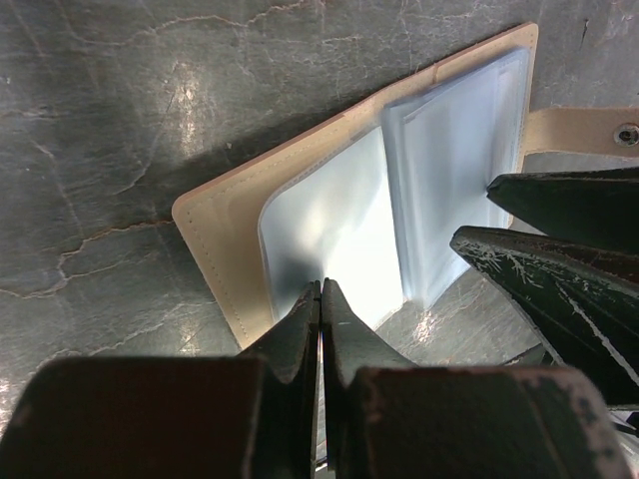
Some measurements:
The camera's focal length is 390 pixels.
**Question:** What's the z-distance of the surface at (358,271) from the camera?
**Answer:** roughly 15.6cm

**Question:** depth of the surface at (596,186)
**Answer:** roughly 13.8cm

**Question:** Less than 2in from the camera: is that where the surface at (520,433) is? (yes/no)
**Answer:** yes

